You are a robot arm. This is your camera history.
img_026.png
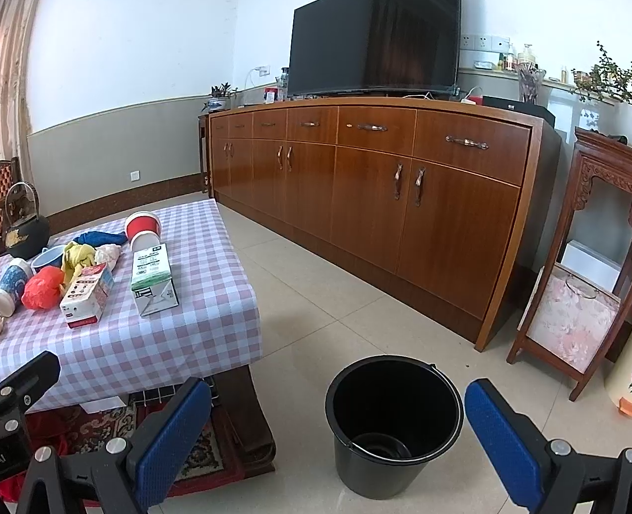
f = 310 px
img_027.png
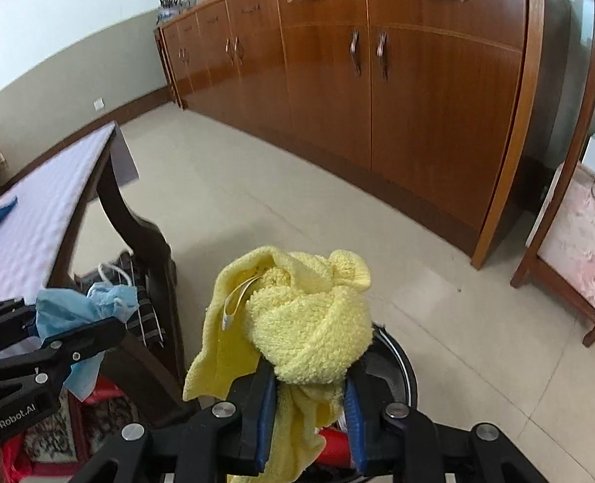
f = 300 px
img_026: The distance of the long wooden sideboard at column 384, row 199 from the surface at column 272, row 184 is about 79.6 centimetres.
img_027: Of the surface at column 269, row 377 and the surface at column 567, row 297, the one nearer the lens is the surface at column 269, row 377.
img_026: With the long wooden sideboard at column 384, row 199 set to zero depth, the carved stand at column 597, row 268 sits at -42.9 centimetres.
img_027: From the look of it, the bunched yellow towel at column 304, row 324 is 9.0 centimetres from the camera.
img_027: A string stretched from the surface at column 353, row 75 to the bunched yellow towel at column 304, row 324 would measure 81.9 centimetres.
